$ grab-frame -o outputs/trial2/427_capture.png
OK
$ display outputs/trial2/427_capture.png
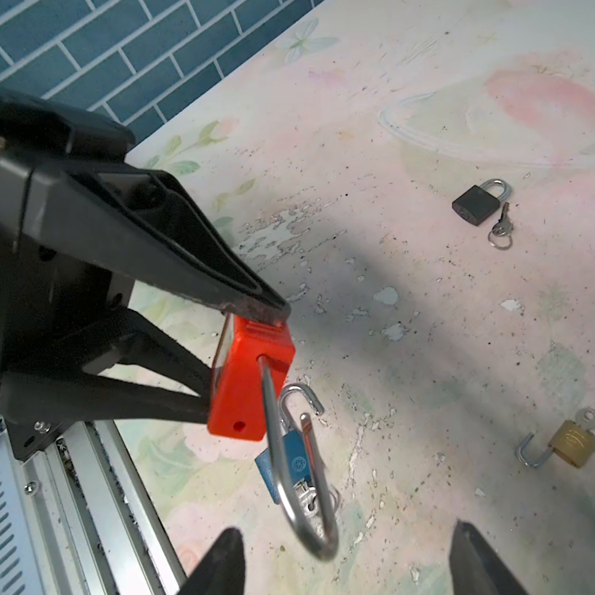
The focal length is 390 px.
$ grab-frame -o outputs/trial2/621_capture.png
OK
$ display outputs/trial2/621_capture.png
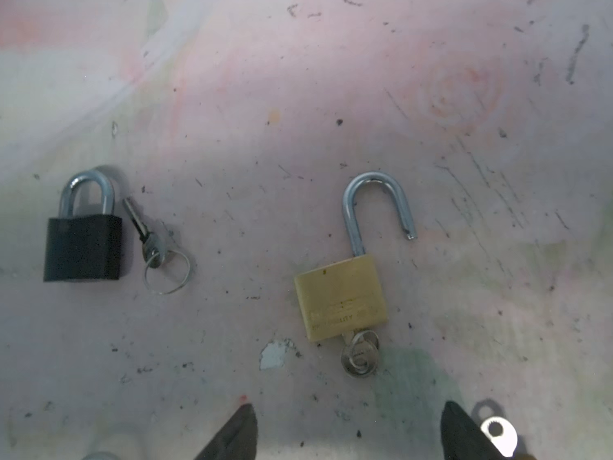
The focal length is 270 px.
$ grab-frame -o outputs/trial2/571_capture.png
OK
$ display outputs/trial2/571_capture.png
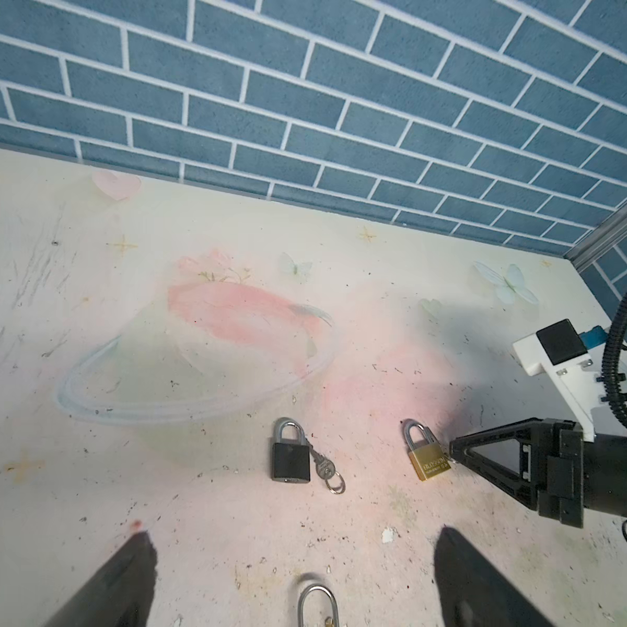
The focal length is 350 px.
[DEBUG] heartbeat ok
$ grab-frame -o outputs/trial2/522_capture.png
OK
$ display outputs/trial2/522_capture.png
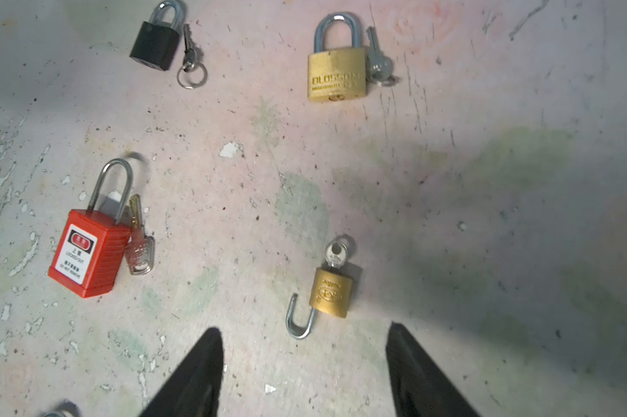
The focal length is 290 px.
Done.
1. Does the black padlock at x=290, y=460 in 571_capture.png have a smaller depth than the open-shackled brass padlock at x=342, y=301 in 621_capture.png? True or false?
false
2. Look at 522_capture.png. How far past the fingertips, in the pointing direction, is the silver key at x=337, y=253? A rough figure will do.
about 0.07 m
